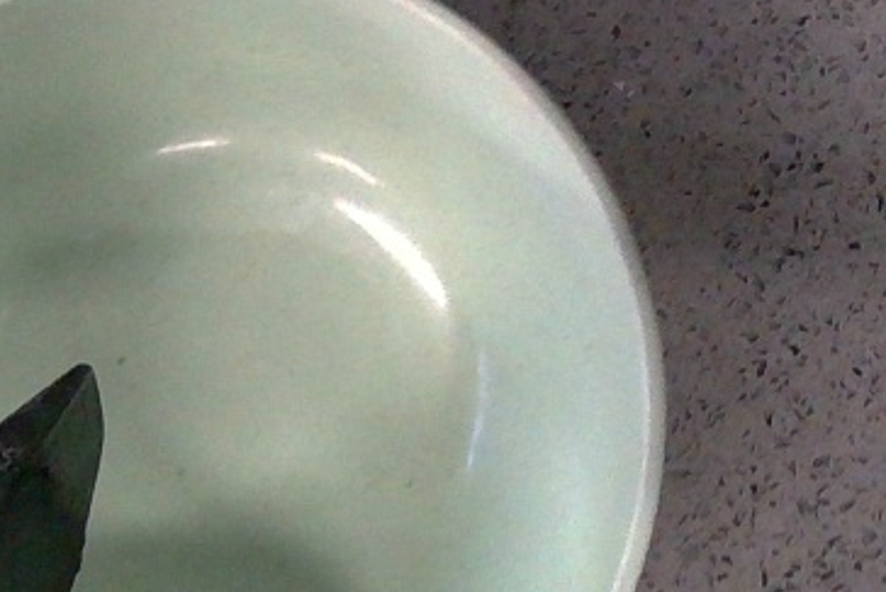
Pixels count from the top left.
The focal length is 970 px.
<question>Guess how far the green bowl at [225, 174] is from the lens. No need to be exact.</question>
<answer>Approximately 18 centimeters</answer>
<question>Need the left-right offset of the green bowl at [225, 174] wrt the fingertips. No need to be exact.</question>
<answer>4 centimeters left</answer>
